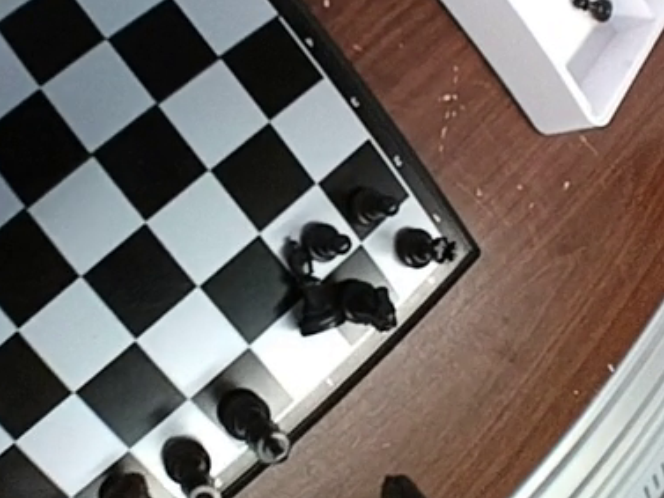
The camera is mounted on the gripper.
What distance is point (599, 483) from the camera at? roughly 344 mm
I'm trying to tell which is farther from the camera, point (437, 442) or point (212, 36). point (437, 442)
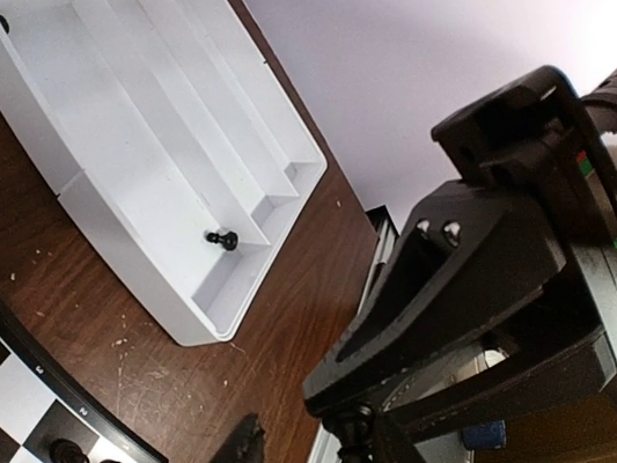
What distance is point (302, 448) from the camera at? roughly 315 mm
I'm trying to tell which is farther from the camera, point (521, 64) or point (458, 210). point (521, 64)
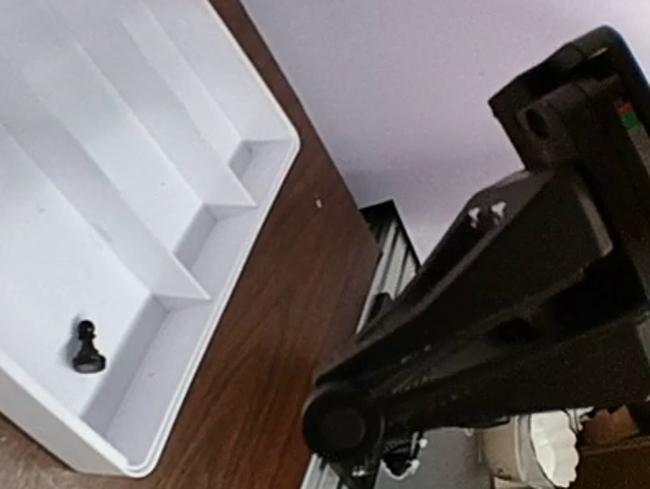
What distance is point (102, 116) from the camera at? roughly 285 mm
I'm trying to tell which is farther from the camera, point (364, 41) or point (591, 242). point (364, 41)
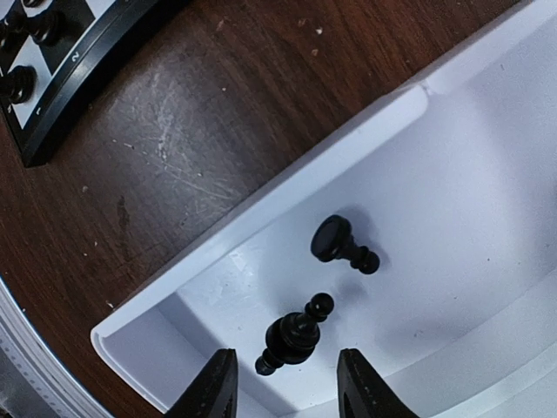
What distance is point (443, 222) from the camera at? roughly 94 mm
